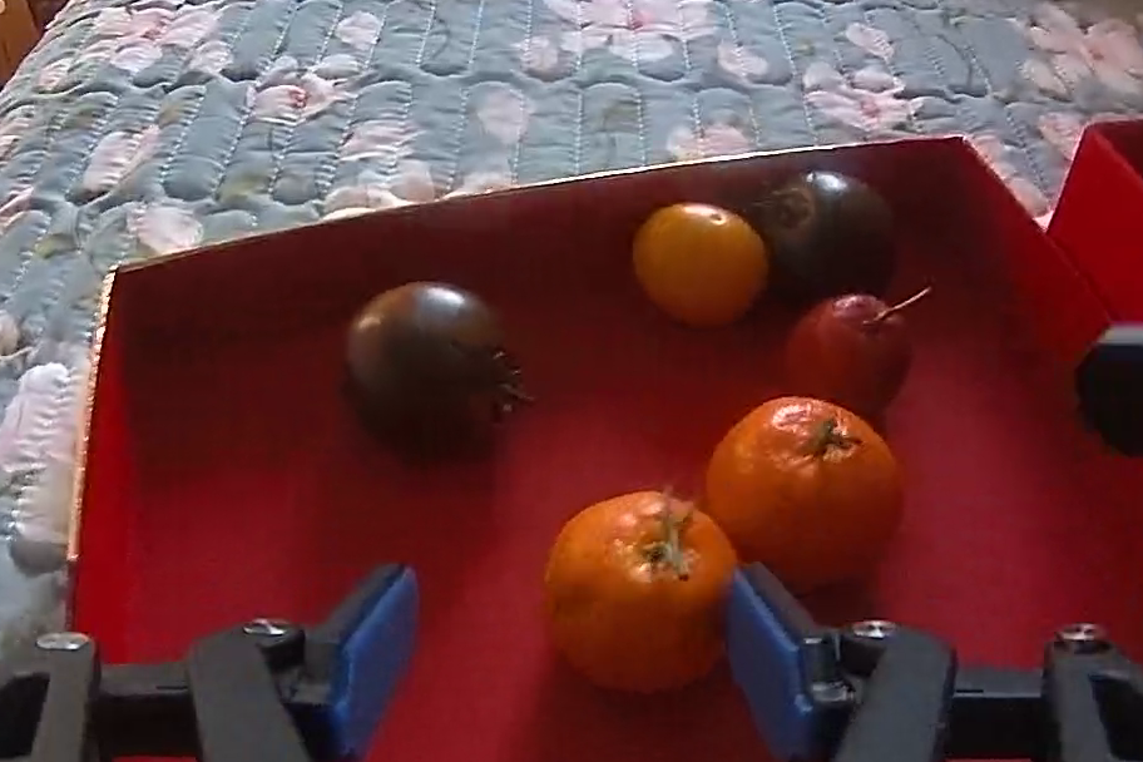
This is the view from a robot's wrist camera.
Prompt: Suppose the red tray at pixel [273, 530] moved straight down the image without any sideways drift. Would it end up in the right half of the frame?
Response: No

Prompt: To move the small red fruit at pixel [847, 354] toward the middle of the image, do I slide it left or right?
Response: Left

